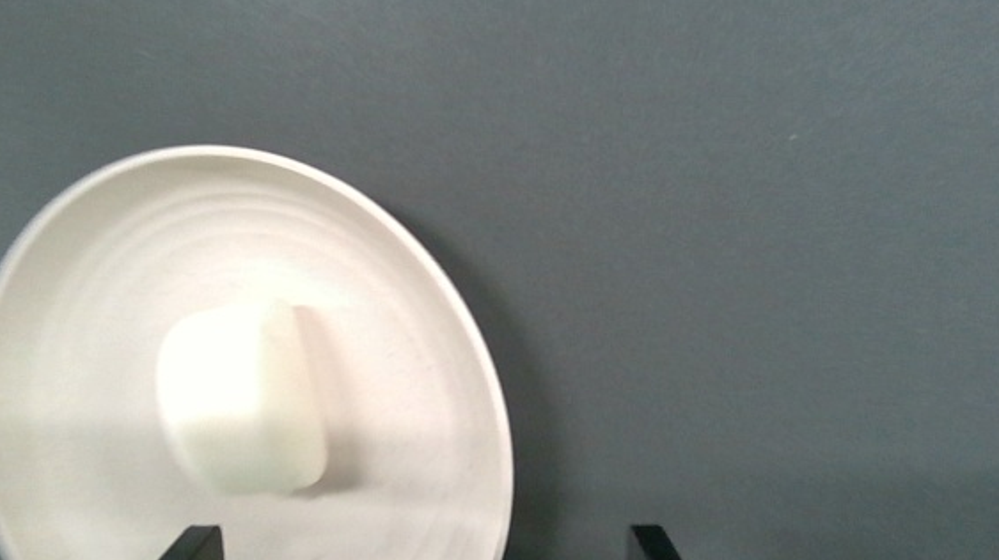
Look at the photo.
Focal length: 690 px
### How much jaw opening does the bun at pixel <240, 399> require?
4.8 cm

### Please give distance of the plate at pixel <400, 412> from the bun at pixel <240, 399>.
5.4 cm

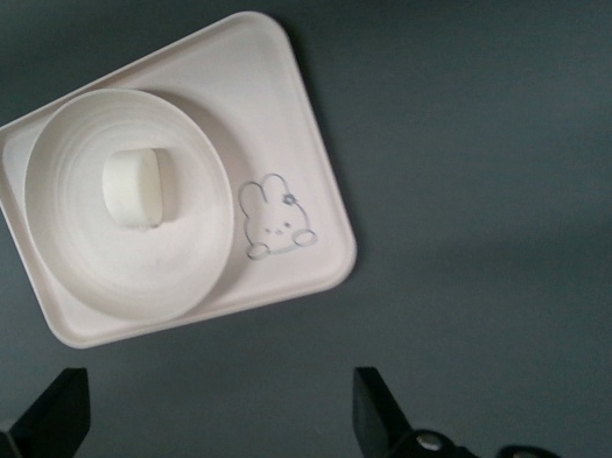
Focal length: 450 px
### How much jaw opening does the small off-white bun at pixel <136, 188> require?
4.7 cm

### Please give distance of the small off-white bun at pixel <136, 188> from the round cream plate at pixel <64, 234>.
10.4 cm

